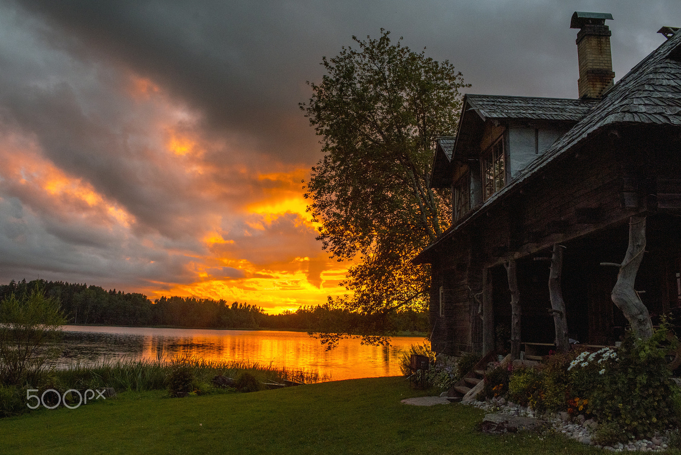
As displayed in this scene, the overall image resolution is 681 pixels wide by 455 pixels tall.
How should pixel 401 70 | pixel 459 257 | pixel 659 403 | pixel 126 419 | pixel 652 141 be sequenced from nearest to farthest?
pixel 659 403
pixel 652 141
pixel 126 419
pixel 459 257
pixel 401 70

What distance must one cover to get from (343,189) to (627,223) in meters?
17.5

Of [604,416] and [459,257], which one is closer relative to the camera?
[604,416]

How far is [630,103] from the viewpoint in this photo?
7.68m

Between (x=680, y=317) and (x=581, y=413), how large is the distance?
484cm

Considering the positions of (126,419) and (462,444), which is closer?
(462,444)

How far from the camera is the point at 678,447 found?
5996mm

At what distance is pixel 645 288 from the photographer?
12.1m

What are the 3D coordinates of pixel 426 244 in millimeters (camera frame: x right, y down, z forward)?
(4636, 897, 24859)

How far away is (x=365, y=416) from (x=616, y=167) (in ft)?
26.2

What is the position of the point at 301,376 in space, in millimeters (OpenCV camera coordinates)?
(-2157, 8365, 25750)

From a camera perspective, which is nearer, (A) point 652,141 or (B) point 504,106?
(A) point 652,141

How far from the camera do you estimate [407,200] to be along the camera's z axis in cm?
2503

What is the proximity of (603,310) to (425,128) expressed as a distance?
1402cm

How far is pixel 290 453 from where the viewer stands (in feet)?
28.7

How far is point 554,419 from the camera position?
316 inches

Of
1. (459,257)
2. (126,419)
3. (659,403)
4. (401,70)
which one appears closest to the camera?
(659,403)

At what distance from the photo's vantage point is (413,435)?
891 centimetres

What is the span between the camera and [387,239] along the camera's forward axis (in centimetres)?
2422

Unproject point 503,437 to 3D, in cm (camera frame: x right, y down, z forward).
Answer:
(270, 348, 763)

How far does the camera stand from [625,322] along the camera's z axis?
13141 millimetres

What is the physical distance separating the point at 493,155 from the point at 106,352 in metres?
36.9

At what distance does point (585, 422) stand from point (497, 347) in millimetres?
7066
